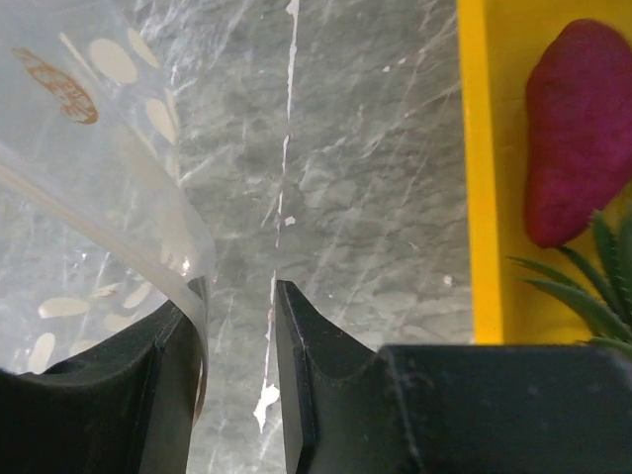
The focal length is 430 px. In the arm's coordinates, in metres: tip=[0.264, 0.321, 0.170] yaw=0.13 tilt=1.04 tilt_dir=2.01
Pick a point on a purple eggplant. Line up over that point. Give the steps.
Purple eggplant: at (583, 128)
Where the gripper would land: (359, 282)
Error right in the image ≈ 0.120 m
Error up in the image ≈ 0.074 m
Image right, in the arm's axes = (cos(yaw), sin(yaw)) = (cos(0.13), sin(0.13)) = (0.992, 0.130)
Image up, in the arm's axes = (-sin(yaw), cos(yaw)) = (-0.130, 0.992)
Move = error right · image right + error up · image up = 0.120 · (0.992, 0.130) + 0.074 · (-0.130, 0.992) = (0.109, 0.089) m
Target = tip + move = (0.264, 0.321) + (0.109, 0.089) = (0.373, 0.410) m
Distance to move = √(0.109² + 0.089²) = 0.141 m
Already lined up (within 0.02 m)? 0.141 ≥ 0.02, so no
